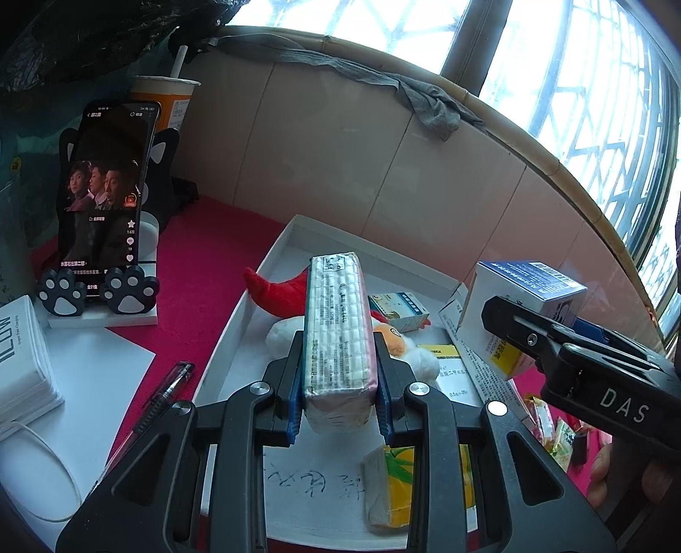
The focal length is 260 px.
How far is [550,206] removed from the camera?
0.330 metres

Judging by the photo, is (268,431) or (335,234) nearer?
(268,431)

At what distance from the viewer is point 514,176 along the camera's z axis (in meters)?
0.317

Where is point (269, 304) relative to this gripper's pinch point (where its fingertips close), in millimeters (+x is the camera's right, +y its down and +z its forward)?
(-50, -16, 58)

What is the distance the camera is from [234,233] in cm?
30.9

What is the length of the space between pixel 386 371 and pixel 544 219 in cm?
45.0

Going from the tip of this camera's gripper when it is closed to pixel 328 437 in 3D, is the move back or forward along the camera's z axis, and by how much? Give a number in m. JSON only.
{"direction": "forward", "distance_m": 0.021}

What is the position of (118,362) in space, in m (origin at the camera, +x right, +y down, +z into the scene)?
(-0.149, 0.056, 0.126)

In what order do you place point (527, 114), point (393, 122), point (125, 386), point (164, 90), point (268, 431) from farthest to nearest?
point (527, 114) > point (393, 122) > point (164, 90) > point (125, 386) > point (268, 431)

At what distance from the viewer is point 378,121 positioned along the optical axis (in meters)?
0.299

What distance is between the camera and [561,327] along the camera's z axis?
0.255ft

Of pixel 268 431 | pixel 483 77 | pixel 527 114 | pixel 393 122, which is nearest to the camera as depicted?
pixel 268 431

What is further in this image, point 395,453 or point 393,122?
point 393,122

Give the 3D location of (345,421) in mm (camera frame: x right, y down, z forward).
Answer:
(3, 58, 96)

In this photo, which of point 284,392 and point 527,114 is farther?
point 527,114

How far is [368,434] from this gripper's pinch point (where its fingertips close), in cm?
8.5

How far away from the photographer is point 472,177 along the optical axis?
32.6 centimetres

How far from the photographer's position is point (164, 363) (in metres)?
0.145

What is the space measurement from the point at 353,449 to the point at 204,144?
412mm

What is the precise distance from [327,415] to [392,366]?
0.031m

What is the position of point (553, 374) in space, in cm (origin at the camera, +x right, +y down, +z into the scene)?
(7.4, 3.3, 6.3)

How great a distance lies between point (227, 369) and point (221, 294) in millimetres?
84

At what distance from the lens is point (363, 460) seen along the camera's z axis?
0.468 ft

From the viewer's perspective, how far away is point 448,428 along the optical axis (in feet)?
0.200

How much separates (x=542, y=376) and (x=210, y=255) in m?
0.504

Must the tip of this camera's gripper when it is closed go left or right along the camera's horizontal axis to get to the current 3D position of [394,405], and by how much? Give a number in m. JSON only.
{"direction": "right", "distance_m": 0.019}

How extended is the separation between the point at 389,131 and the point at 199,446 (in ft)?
1.198
